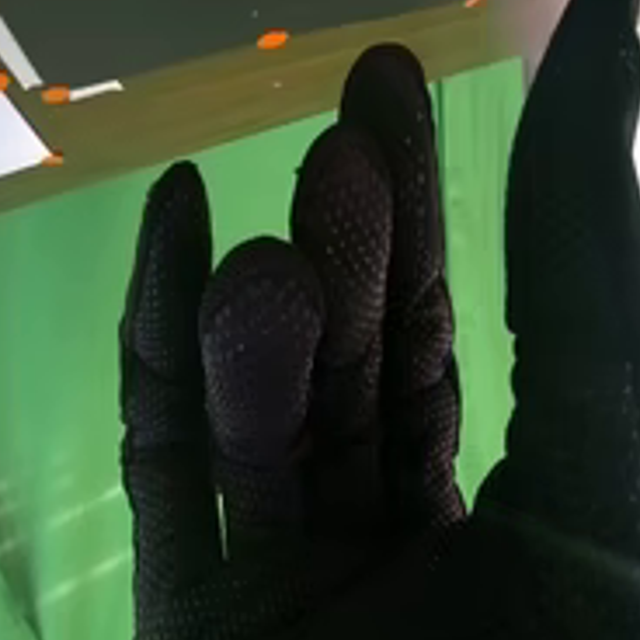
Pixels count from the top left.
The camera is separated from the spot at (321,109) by 357 mm.
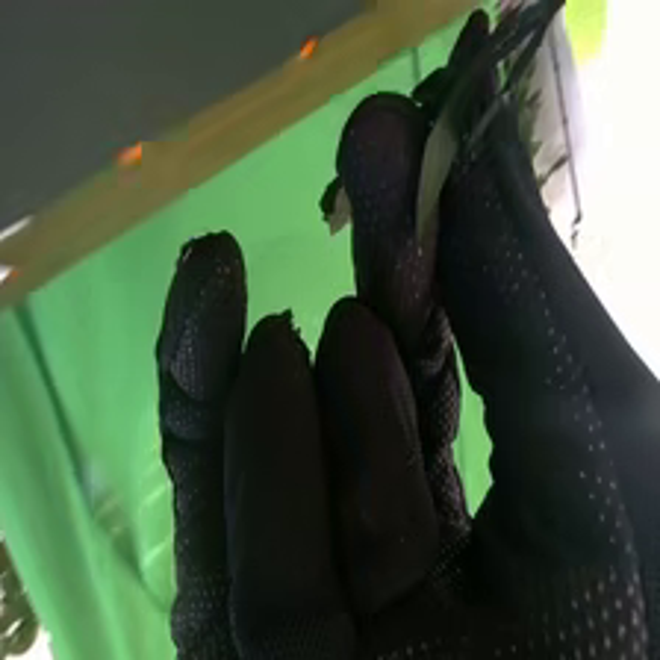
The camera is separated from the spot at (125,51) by 194 mm.
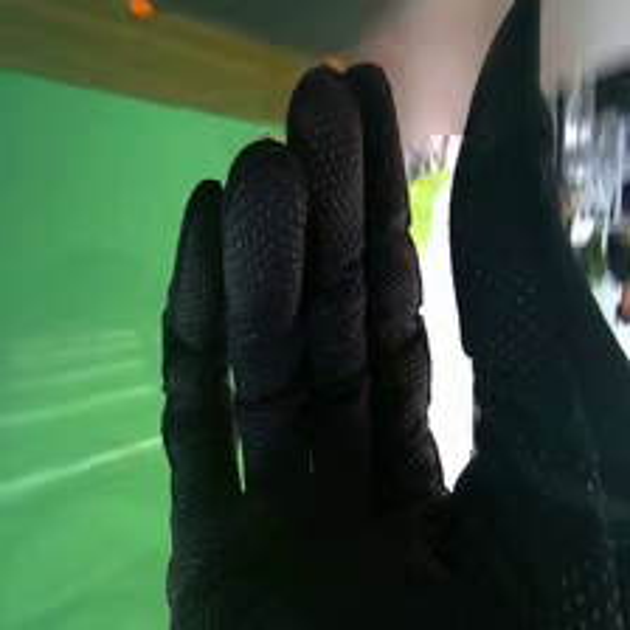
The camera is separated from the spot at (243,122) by 371 mm.
